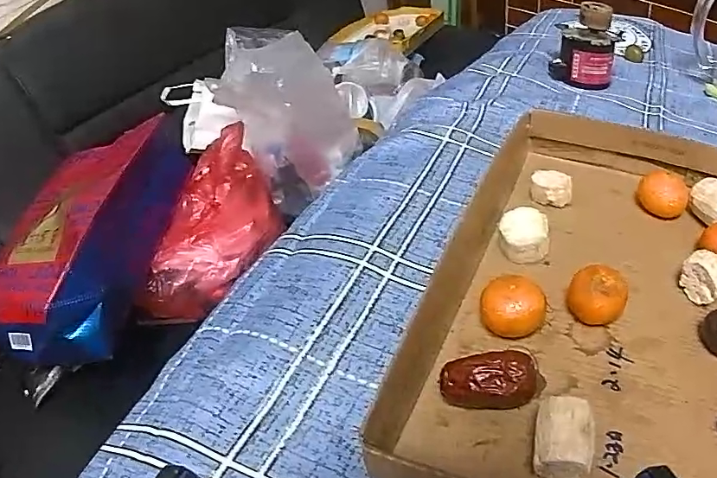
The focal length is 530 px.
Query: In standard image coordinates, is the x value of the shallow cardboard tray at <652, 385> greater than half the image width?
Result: yes
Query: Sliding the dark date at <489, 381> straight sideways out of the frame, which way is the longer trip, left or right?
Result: left
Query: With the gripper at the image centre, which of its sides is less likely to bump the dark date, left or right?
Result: left
